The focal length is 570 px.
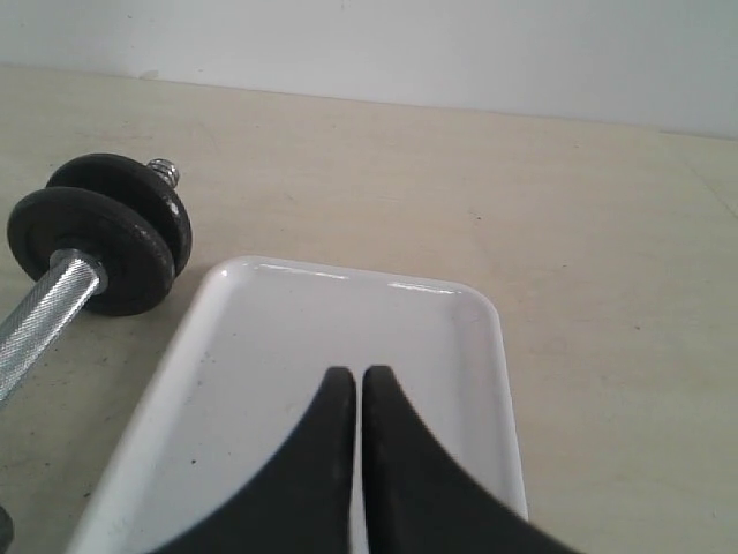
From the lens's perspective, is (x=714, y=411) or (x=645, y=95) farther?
(x=645, y=95)

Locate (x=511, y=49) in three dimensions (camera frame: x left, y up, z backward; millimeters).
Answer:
(-156, 218, -616)

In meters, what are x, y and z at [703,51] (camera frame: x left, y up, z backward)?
(-0.358, 0.212, -0.609)

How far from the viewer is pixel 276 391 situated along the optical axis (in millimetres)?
322

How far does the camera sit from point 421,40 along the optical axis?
0.615 m

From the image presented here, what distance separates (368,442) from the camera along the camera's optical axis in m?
0.104

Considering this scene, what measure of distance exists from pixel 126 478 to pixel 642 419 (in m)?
0.279

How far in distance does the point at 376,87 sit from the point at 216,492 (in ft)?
1.610

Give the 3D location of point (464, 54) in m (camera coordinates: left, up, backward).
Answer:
(-0.106, 0.214, -0.622)

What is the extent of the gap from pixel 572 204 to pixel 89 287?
15.85 inches

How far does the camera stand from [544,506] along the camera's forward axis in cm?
28.3

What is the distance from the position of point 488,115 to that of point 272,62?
0.254m

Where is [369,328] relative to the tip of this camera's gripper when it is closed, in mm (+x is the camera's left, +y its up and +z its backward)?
(-3, -18, -248)

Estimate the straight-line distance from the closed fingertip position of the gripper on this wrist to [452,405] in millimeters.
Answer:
218

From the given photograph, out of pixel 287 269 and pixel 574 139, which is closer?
pixel 287 269

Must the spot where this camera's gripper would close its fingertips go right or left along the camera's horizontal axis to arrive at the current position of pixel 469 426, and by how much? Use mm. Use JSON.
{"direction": "right", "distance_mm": 57}

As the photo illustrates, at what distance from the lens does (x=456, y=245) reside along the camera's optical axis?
452 mm

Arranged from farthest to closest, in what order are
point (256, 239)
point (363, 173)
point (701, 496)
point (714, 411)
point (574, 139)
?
point (574, 139) > point (363, 173) > point (256, 239) > point (714, 411) > point (701, 496)

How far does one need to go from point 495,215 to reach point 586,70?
25.0 centimetres

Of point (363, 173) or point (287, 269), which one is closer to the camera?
point (287, 269)

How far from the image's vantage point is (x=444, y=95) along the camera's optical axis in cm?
65.4

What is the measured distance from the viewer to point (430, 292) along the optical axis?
398 millimetres

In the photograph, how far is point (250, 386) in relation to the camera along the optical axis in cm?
32.4

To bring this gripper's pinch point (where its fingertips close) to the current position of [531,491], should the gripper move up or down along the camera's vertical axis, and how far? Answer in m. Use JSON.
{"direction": "down", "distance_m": 0.089}

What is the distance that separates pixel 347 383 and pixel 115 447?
0.751 feet

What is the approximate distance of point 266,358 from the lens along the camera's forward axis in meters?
0.341

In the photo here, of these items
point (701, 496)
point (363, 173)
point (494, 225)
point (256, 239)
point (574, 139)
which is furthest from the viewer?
point (574, 139)
